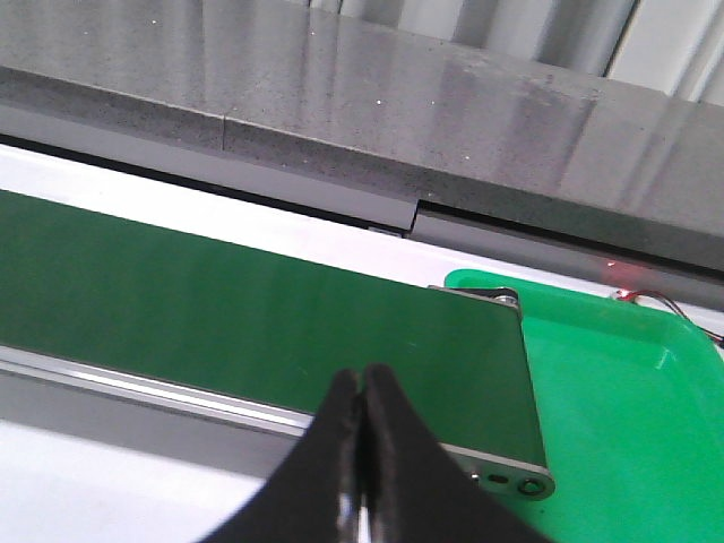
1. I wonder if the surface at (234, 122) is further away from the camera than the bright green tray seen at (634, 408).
Yes
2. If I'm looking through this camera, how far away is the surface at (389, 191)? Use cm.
60.9
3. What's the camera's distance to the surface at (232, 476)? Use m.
0.363
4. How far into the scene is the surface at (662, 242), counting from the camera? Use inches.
23.3
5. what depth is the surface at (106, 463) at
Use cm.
35.2
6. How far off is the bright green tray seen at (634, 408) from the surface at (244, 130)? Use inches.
18.0
